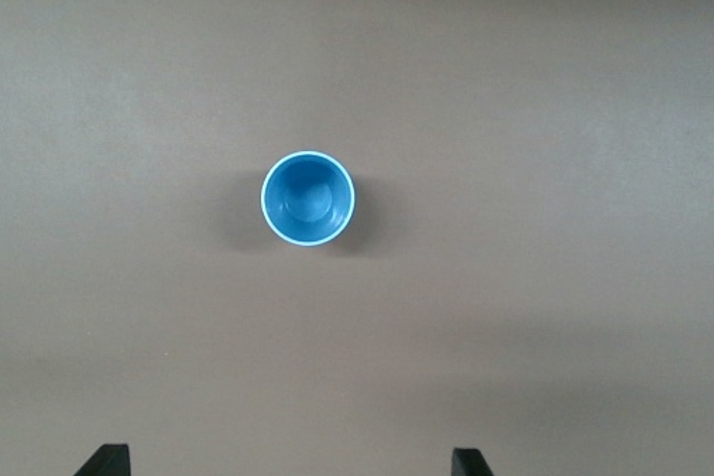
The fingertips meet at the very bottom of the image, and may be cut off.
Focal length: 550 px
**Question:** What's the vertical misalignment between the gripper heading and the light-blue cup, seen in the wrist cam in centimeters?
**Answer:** up by 9

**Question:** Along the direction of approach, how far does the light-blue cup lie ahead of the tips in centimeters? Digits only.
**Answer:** 40

